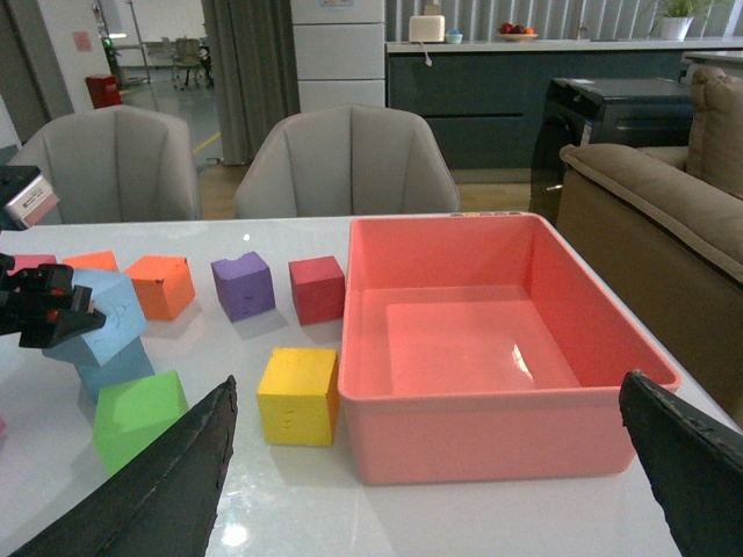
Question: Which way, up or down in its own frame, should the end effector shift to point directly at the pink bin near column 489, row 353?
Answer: down

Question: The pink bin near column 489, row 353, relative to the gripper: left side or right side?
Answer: right

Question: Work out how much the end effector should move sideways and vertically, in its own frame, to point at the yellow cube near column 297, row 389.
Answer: left: 2.8 in, down: 7.8 in

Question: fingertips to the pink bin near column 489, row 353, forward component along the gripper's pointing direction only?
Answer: about 13.2 in

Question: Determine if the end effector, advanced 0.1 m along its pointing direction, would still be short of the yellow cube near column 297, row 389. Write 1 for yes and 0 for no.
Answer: 1

